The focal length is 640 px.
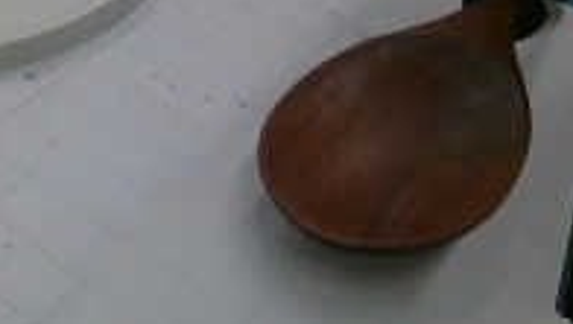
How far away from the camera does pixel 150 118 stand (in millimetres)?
238

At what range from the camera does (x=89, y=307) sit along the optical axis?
177mm

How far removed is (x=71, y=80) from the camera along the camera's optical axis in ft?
0.821

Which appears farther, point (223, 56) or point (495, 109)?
point (223, 56)

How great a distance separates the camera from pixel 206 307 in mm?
182

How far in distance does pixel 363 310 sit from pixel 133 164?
3.64 inches

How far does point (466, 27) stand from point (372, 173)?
0.068 m

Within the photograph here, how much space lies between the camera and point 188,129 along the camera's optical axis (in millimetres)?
236

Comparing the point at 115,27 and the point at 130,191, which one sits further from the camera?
the point at 115,27

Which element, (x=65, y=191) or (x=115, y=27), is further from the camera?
(x=115, y=27)

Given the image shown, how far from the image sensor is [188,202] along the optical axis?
0.689 feet

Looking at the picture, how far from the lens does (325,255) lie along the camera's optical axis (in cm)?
20.1

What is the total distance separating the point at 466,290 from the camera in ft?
0.647

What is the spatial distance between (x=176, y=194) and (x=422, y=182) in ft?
0.258

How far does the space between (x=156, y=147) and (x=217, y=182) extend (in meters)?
0.028

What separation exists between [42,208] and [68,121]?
45 mm

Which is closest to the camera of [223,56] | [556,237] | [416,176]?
[416,176]

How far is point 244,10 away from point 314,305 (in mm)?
162

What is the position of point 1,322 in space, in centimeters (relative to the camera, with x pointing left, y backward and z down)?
(8.0, -17.0, 4.6)

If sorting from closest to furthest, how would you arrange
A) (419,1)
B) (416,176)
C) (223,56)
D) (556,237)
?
(416,176) < (556,237) < (223,56) < (419,1)

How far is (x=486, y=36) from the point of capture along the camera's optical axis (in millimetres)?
224

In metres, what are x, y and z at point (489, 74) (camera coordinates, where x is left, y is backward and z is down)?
(-0.063, -0.213, -0.028)

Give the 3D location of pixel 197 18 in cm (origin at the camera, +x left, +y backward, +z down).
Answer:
(4.2, -29.1, -6.6)
